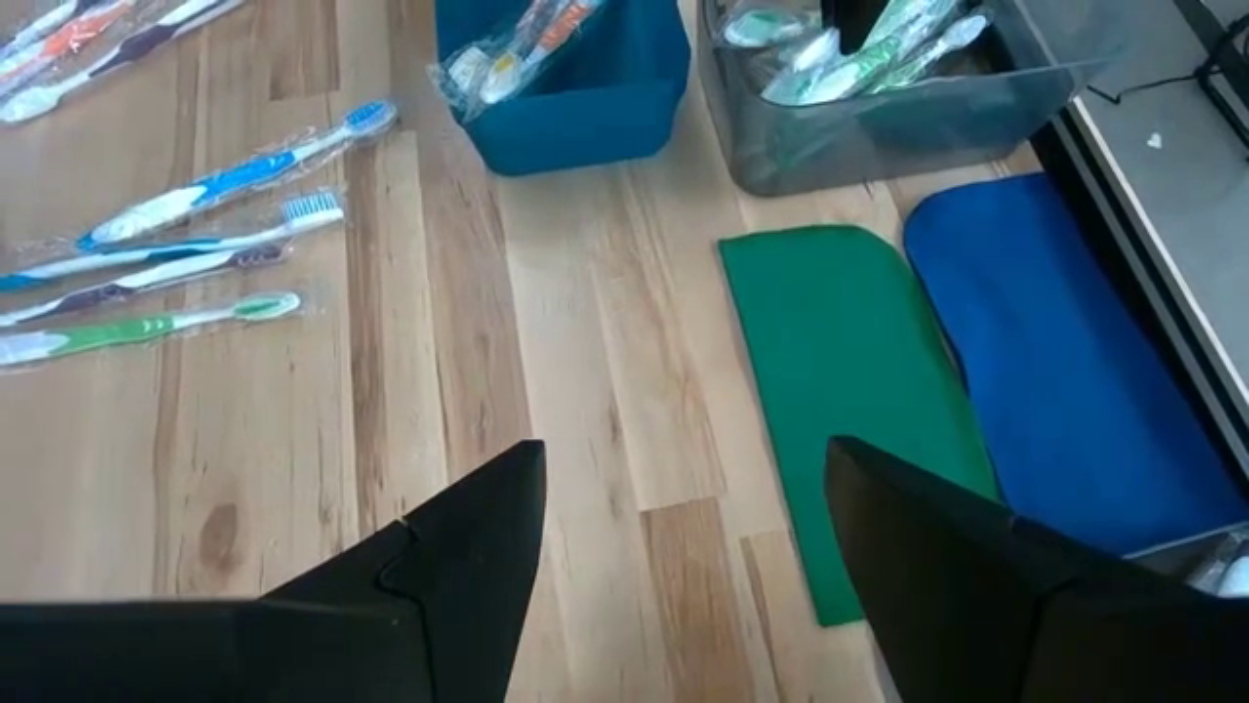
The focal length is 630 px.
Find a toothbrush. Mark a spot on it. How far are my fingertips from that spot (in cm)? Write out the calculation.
Where the fingertips would meet: pixel (697, 458), depth ≈ 10.9 cm
Toothbrush: pixel (254, 176), depth ≈ 36.0 cm
Forward = object depth − fingertip depth = 36.0 − 10.9 = 25.1 cm
Right of the fingertips ≈ -23.0 cm
Down from the fingertips ≈ -11.9 cm
Straight-line distance = √(forward² + right² + down²) = √(25.1² + (-23.0)² + (-11.9)²) = 36.1 cm
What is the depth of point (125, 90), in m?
0.394
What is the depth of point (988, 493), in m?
0.300
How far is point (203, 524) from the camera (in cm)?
29.8
